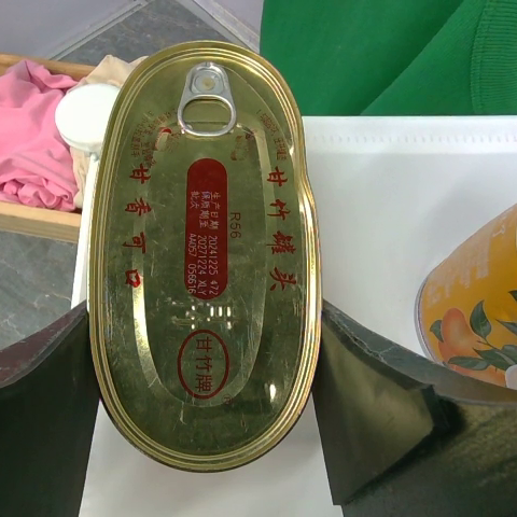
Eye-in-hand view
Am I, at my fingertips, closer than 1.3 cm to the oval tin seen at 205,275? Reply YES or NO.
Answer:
NO.
